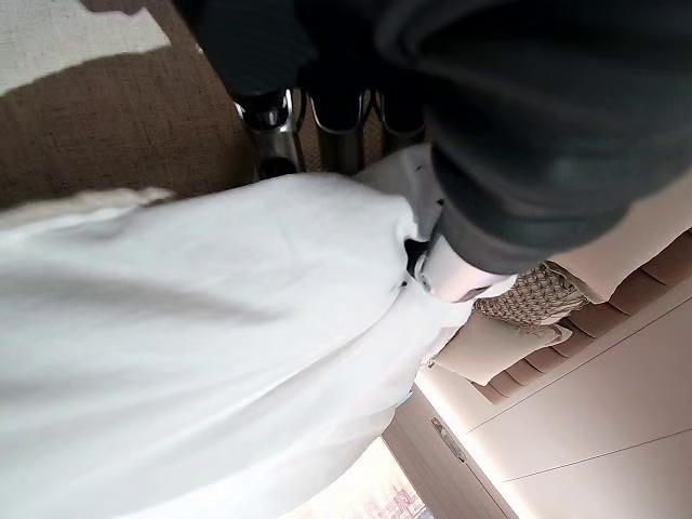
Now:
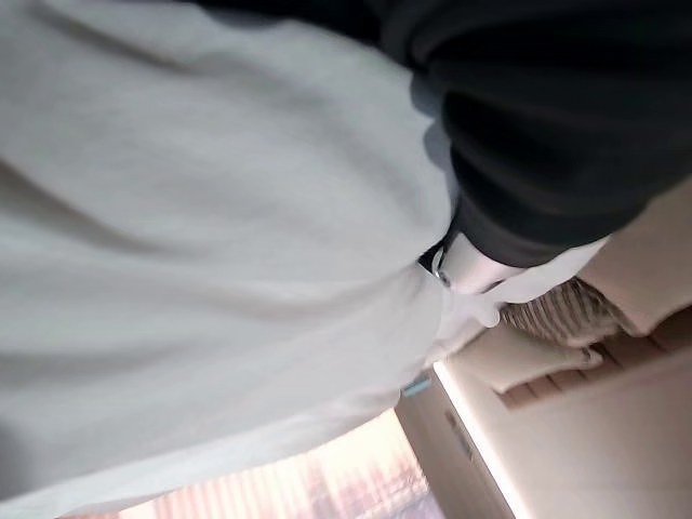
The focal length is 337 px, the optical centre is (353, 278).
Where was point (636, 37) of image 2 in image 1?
on the gripper
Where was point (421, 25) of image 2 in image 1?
on the gripper
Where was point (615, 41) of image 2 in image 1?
on the gripper
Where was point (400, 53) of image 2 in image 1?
on the gripper
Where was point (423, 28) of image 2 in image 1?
on the gripper
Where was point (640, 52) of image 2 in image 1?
on the gripper
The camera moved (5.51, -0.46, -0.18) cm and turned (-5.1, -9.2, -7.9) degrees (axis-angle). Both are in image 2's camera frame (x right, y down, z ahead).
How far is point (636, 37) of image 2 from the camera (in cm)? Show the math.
In image 1: it moves with the camera, so can't triangulate
Estimated depth ≈ 5.7 cm
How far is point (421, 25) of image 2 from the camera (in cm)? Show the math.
In image 1: it moves with the camera, so can't triangulate
Estimated depth ≈ 8.2 cm
